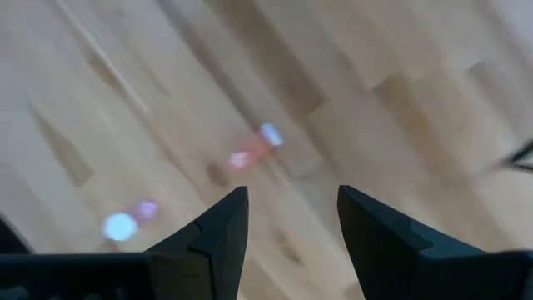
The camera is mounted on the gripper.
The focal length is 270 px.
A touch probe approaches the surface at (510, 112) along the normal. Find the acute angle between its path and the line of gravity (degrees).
0 degrees

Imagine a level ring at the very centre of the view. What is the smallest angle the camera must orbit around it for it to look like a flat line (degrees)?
83 degrees

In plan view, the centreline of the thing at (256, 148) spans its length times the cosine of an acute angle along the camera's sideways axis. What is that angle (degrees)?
42 degrees

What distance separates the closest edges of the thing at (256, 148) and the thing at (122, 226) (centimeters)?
10 centimetres

